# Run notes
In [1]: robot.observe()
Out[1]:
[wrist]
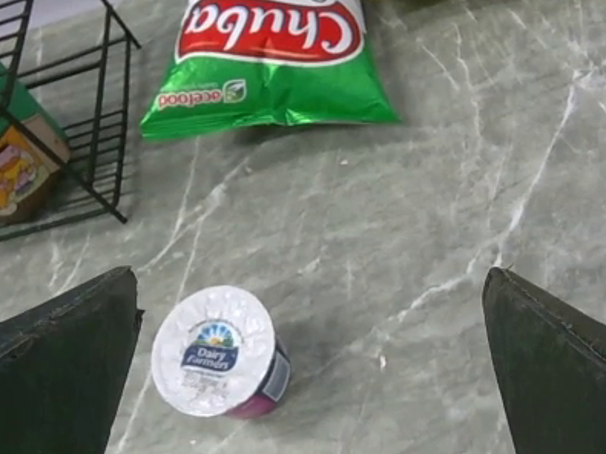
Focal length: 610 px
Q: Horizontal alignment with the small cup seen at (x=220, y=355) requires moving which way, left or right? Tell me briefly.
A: Relative to my fingers, the small cup seen at (x=220, y=355) is on my left.
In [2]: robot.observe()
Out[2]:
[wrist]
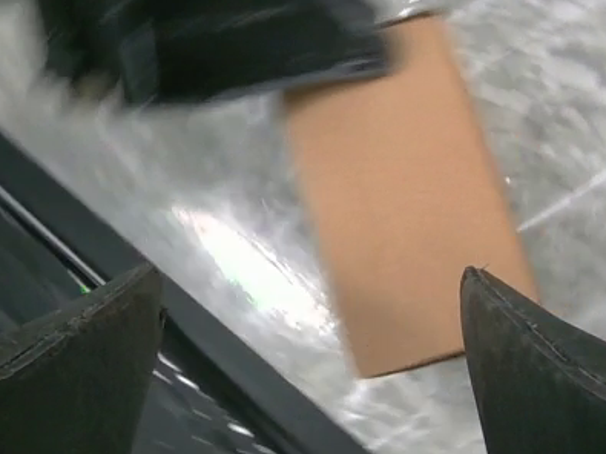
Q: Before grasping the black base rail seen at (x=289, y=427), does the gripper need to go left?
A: yep
